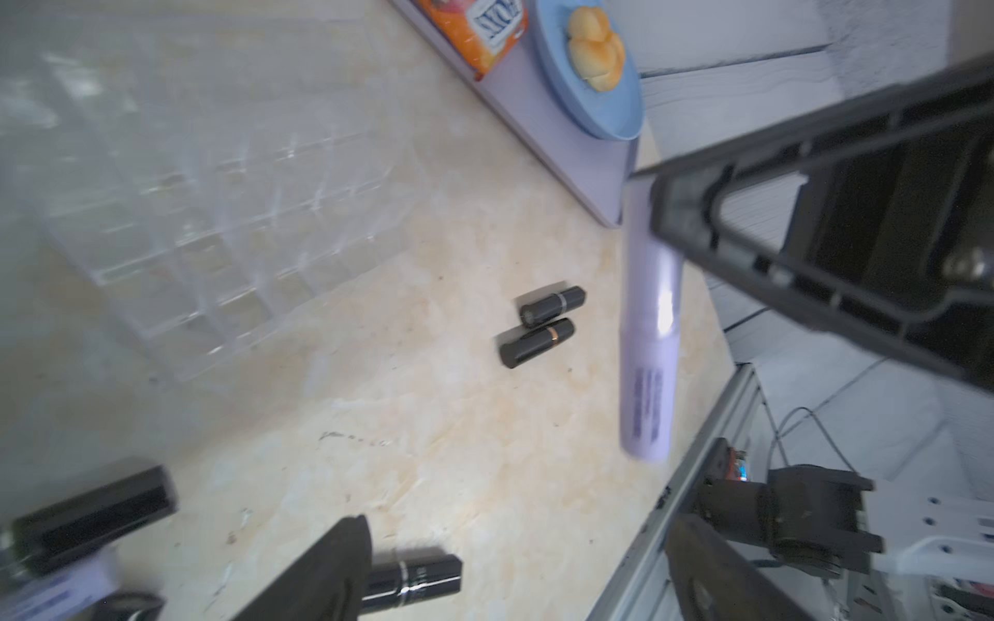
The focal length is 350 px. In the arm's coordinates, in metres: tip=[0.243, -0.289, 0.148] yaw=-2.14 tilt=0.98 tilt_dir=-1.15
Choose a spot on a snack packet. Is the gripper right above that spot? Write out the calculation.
Snack packet: pixel (481, 27)
Going straight down, the gripper lands at: (359, 484)
Offset right in the picture ≈ 0.045 m
Offset up in the picture ≈ 0.323 m
Picture right, in the arm's axes = (cos(yaw), sin(yaw)) = (cos(-2.14), sin(-2.14)) = (-0.539, -0.842)
Picture up, in the arm's axes = (-sin(yaw), cos(yaw)) = (0.842, -0.539)
Move = offset right · picture right + offset up · picture up = 0.045 · (-0.539, -0.842) + 0.323 · (0.842, -0.539) = (0.248, -0.212) m
New position = tip + move = (0.243, -0.289) + (0.248, -0.212) = (0.491, -0.501) m
Length of the move = √(0.248² + (-0.212)²) = 0.326 m
Lined up (within 0.02 m)? 0.326 ≥ 0.02, so no
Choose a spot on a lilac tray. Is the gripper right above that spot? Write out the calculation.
Lilac tray: pixel (591, 164)
Going straight down, the gripper lands at: (359, 484)
Offset right in the picture ≈ 0.222 m
Offset up in the picture ≈ 0.310 m
Picture right, in the arm's axes = (cos(yaw), sin(yaw)) = (cos(-2.14), sin(-2.14)) = (-0.539, -0.842)
Picture up, in the arm's axes = (-sin(yaw), cos(yaw)) = (0.842, -0.539)
Move = offset right · picture right + offset up · picture up = 0.222 · (-0.539, -0.842) + 0.310 · (0.842, -0.539) = (0.141, -0.354) m
New position = tip + move = (0.243, -0.289) + (0.141, -0.354) = (0.384, -0.643) m
Length of the move = √(0.141² + (-0.354)²) = 0.381 m
Lined up (within 0.02 m)? 0.381 ≥ 0.02, so no
